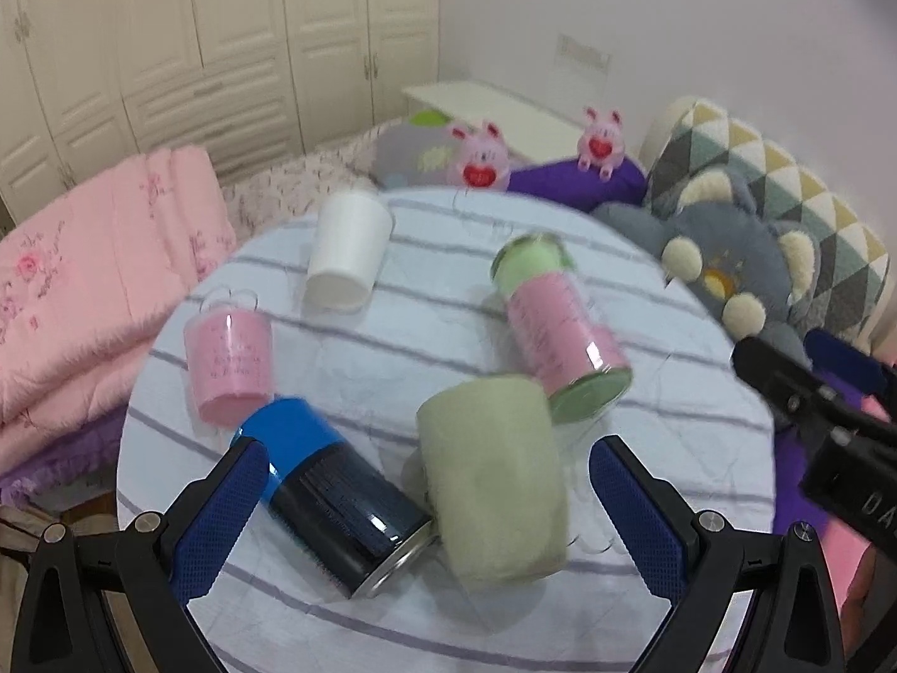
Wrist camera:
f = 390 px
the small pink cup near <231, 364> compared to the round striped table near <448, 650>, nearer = the round striped table
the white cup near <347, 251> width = 6.0 centimeters
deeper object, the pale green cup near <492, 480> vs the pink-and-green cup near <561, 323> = the pink-and-green cup
